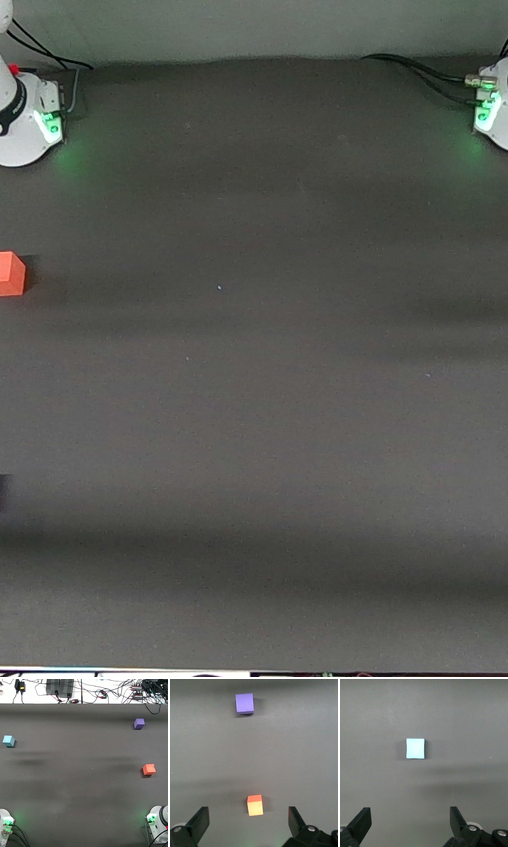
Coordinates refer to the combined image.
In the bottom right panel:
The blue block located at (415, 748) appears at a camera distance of forty-five centimetres.
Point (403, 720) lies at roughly forty-seven centimetres from the camera.
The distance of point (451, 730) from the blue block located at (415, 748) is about fourteen centimetres.
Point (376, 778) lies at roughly fifty-one centimetres from the camera.
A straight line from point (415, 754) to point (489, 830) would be forty-four centimetres long.
